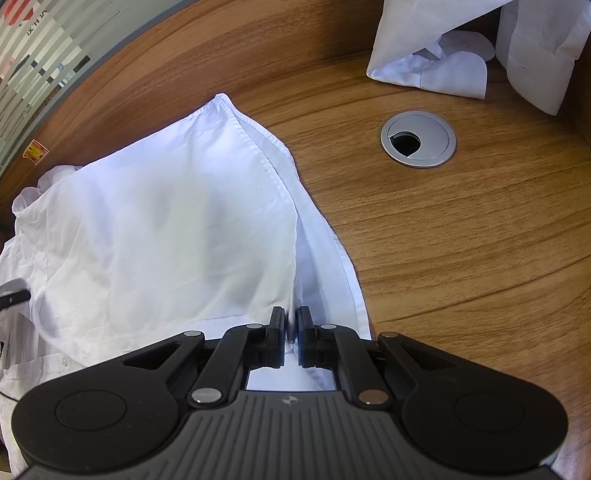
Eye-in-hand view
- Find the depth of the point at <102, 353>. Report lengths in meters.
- Depth: 0.184 meters.
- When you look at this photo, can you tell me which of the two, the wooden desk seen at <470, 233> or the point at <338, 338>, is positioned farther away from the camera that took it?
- The wooden desk seen at <470, 233> is deeper.
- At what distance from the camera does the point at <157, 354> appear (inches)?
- 2.9 inches from the camera.
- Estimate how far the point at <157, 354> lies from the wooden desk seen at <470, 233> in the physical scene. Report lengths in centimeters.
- roughly 17.4 centimeters
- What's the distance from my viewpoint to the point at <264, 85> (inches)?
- 10.9 inches.
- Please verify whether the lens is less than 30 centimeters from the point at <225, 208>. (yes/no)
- Yes
